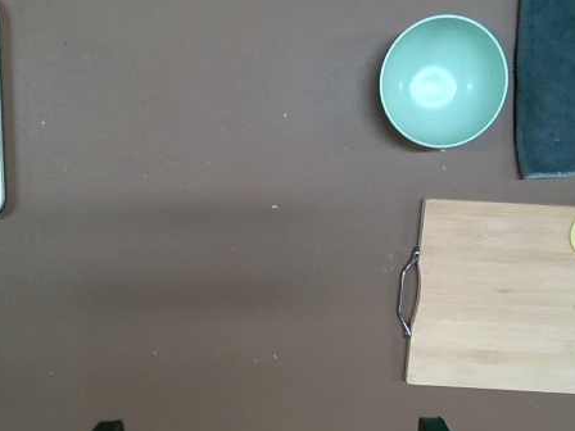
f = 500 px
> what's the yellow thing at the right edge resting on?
the wooden cutting board
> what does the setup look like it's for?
probably food prep or kitchen tidying
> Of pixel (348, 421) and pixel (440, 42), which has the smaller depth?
pixel (440, 42)
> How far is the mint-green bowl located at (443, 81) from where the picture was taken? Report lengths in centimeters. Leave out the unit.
56.0
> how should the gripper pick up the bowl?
Pinch the rim with one finger inside and one outside, and keep it level as you lift.
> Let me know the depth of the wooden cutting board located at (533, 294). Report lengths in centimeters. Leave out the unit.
58.8
